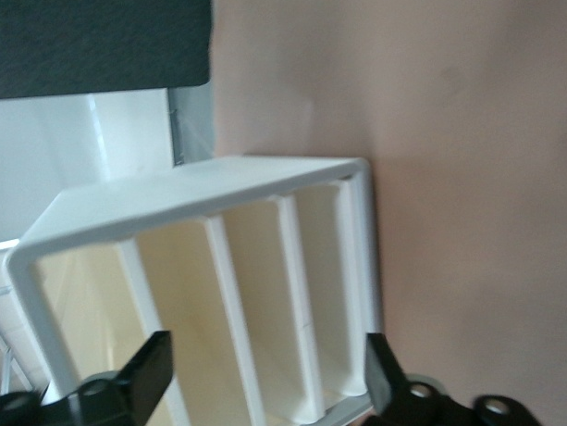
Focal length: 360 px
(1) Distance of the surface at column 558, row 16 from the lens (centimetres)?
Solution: Depth: 19.1 cm.
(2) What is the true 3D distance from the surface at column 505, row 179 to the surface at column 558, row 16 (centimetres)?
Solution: Best guess: 9.3 cm.
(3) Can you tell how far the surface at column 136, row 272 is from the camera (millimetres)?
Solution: The surface at column 136, row 272 sits about 263 mm away.
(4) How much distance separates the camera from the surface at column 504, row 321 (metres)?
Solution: Around 0.256 m.
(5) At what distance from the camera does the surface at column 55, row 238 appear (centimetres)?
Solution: Maybe 24.2 cm.
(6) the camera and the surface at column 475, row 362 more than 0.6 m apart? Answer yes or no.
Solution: No.
